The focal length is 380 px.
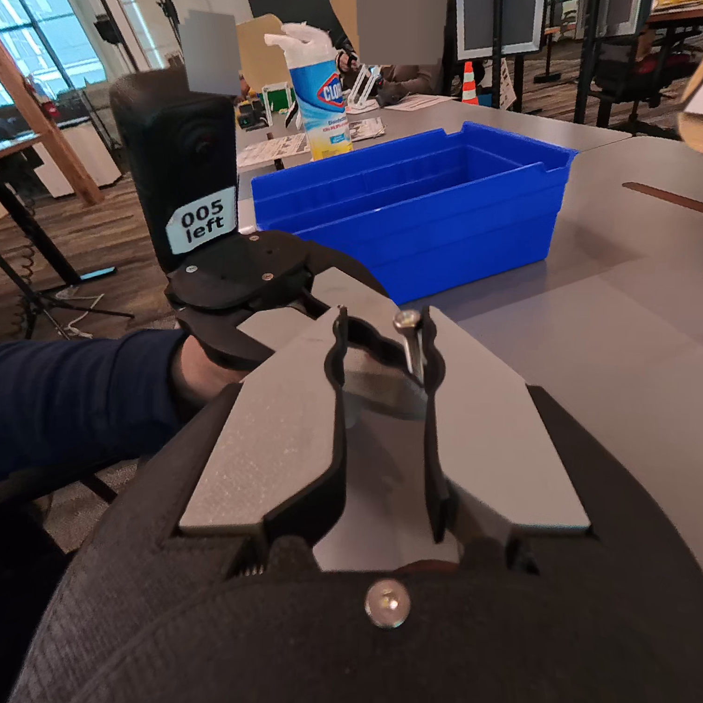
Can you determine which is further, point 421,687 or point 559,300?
point 559,300

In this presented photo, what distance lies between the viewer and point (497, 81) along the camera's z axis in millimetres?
1074

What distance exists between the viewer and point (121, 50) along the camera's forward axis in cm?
519.6

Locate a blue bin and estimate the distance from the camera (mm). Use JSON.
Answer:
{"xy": [423, 226], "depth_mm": 311}

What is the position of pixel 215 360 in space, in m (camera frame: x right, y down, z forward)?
(-0.060, 0.003, 0.178)

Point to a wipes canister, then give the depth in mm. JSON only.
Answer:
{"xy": [319, 100], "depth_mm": 653}

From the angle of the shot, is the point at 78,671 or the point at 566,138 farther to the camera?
the point at 566,138

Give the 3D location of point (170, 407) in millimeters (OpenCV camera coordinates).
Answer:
(-117, 36, 264)

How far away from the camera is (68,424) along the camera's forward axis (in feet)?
0.988

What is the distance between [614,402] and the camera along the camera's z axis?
228mm

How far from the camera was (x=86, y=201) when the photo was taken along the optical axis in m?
4.671

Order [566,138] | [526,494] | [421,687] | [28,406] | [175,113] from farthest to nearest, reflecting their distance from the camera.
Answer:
1. [566,138]
2. [28,406]
3. [175,113]
4. [526,494]
5. [421,687]

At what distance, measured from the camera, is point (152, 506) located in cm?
7.0

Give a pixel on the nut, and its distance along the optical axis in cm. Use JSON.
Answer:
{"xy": [406, 320], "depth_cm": 14.0}

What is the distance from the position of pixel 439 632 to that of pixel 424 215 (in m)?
0.300

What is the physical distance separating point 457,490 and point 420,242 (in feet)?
0.930

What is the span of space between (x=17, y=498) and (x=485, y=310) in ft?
1.546

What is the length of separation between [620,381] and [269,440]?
25.6cm

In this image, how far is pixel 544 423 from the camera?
0.260 feet

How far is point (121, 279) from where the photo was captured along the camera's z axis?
2.700 m
